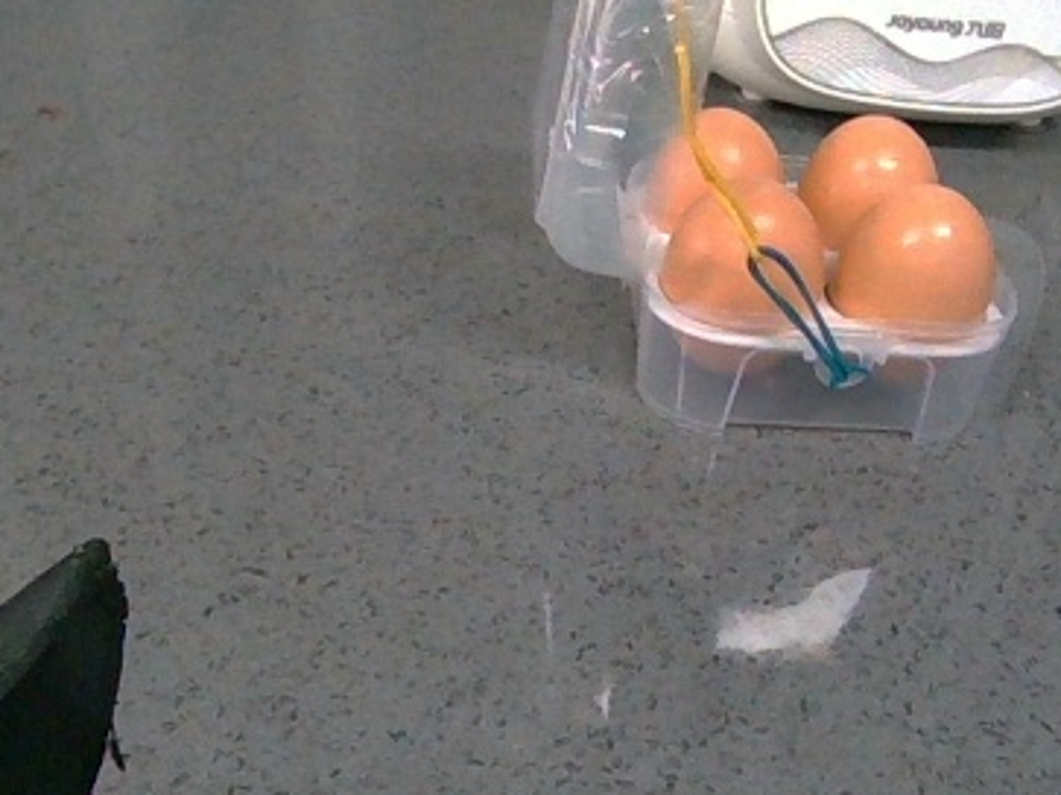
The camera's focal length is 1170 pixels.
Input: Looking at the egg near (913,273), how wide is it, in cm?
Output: I'd say 3.9 centimetres.
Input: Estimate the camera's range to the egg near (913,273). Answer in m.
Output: I'd estimate 0.300 metres.
